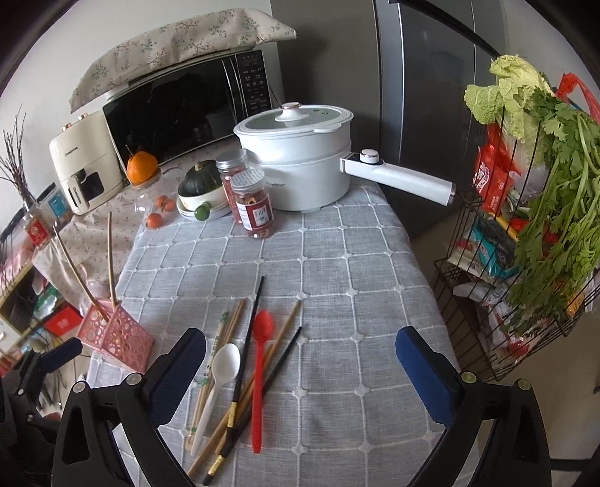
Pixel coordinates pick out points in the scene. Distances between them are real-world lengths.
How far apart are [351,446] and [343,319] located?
16.3cm

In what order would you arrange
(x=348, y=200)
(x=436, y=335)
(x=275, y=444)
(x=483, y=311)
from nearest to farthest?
(x=275, y=444)
(x=436, y=335)
(x=483, y=311)
(x=348, y=200)

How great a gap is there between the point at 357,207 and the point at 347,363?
30.5cm

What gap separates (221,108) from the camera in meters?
0.483

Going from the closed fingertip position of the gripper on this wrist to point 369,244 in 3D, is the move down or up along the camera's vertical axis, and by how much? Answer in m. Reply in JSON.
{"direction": "up", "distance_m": 0.068}

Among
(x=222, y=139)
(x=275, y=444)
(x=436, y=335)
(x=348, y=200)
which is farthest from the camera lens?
(x=222, y=139)

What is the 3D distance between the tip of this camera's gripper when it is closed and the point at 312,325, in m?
0.170

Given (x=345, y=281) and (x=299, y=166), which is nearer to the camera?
(x=345, y=281)

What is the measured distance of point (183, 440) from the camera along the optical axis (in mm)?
192

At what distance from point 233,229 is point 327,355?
11.87 inches

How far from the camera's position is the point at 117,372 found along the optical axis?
9.90 inches

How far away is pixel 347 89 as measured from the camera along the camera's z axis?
48.0 centimetres

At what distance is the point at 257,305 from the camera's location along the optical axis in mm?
324

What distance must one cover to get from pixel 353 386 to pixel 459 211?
0.989 metres

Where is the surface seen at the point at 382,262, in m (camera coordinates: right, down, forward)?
(0.126, -0.002, 0.345)

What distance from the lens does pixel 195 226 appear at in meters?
0.467

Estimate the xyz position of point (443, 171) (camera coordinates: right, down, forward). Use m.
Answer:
(0.461, -0.300, 0.606)

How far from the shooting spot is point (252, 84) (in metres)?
0.464

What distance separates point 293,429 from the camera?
0.673 ft

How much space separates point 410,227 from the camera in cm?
71.0

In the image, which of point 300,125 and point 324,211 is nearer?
point 300,125

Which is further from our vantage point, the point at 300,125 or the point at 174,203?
the point at 174,203

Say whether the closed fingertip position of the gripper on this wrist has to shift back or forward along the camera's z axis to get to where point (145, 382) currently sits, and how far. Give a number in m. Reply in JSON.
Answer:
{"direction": "back", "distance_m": 0.066}

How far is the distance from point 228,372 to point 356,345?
0.531 ft

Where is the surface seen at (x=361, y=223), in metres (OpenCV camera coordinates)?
(0.110, -0.075, 0.411)

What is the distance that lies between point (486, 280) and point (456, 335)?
0.506 feet

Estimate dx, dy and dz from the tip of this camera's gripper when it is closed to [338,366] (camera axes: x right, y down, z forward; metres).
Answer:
(0.041, 0.085, 0.122)
